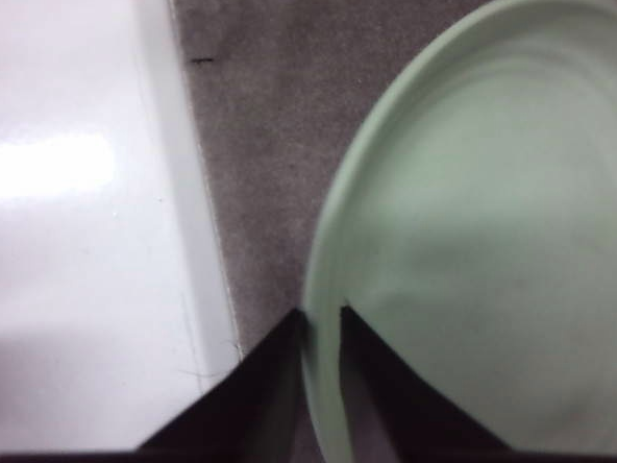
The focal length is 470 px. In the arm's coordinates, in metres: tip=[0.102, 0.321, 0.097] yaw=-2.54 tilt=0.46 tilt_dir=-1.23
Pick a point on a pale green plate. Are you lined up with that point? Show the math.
Pale green plate: at (482, 230)
Spot straight below the gripper: (323, 324)
Error right in the picture ≈ 0.056 m
Error up in the picture ≈ 0.026 m
Picture right, in the arm's axes = (cos(yaw), sin(yaw)) = (cos(-2.54), sin(-2.54)) = (-0.824, -0.566)
Picture up, in the arm's axes = (-sin(yaw), cos(yaw)) = (0.566, -0.824)
Move = error right × picture right + error up × picture up = 0.056 × (-0.824, -0.566) + 0.026 × (0.566, -0.824) = (-0.031, -0.053) m
Target = tip + move = (0.102, 0.321) + (-0.031, -0.053) = (0.071, 0.268) m
Distance to move = √((-0.031)² + (-0.053)²) = 0.061 m
Lined up (within 0.02 m)? 0.061 ≥ 0.02, so no
